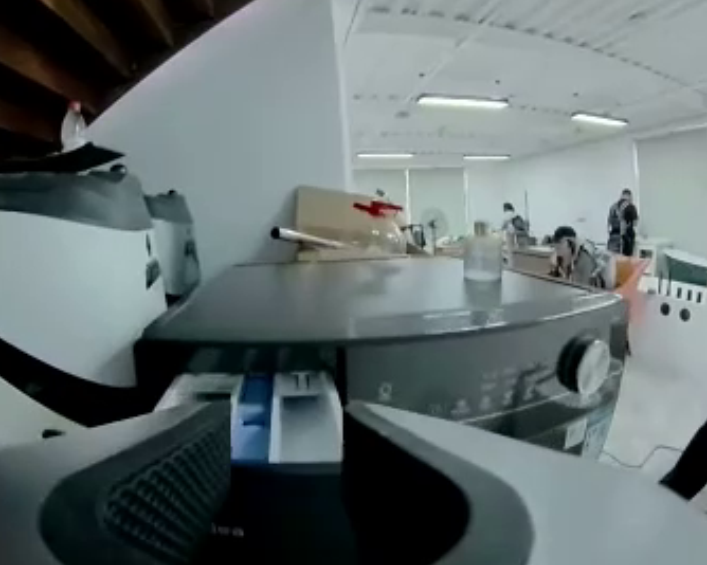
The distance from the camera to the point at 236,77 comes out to 142 cm.
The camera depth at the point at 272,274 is 65 cm.
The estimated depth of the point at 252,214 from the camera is 162 cm.
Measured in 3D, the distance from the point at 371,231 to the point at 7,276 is 111 cm.
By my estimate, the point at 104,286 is 40 cm from the camera.
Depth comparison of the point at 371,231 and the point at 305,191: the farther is the point at 305,191.
